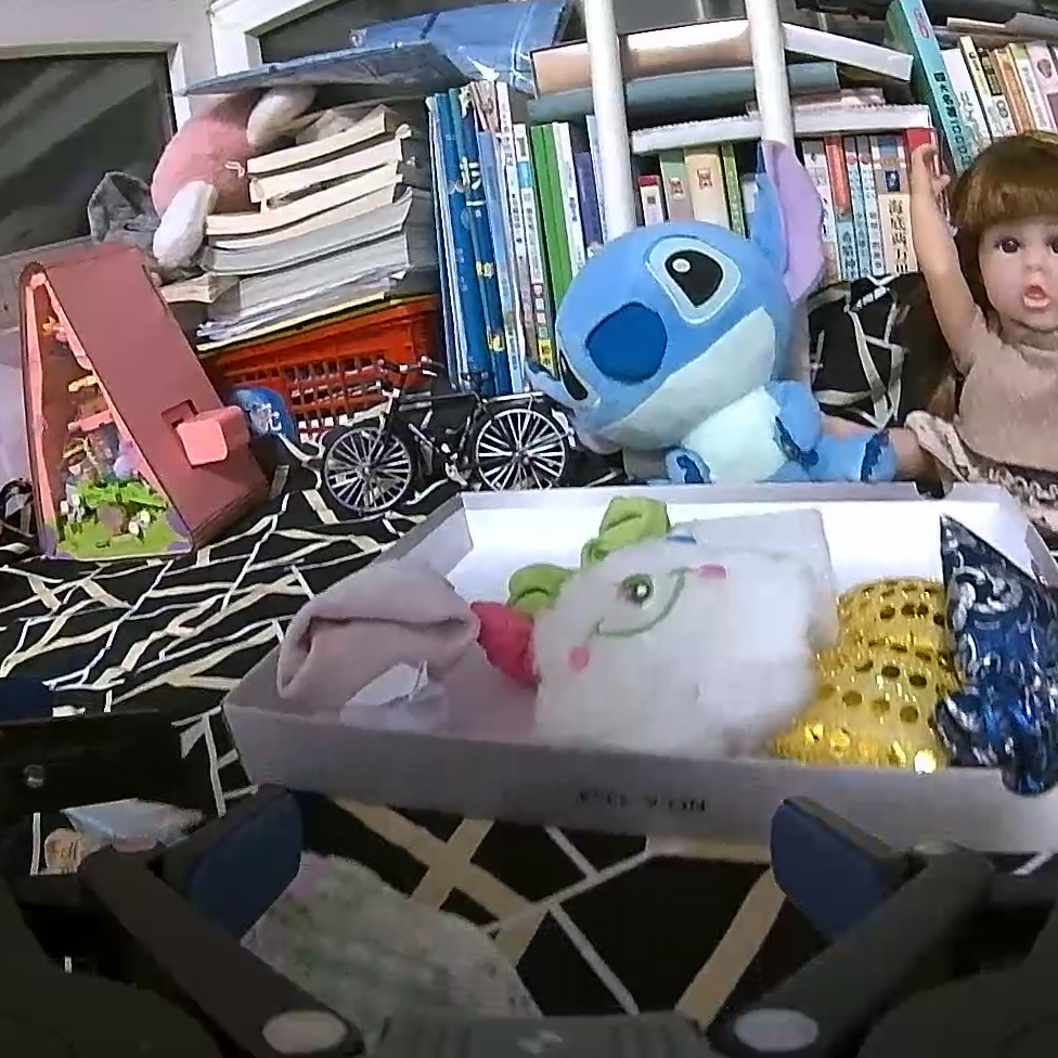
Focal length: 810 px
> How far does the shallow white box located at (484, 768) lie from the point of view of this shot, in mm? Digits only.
245
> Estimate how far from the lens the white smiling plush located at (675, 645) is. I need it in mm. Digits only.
232
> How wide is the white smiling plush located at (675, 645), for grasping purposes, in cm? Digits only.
9
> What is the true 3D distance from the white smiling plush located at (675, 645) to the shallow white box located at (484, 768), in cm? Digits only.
7
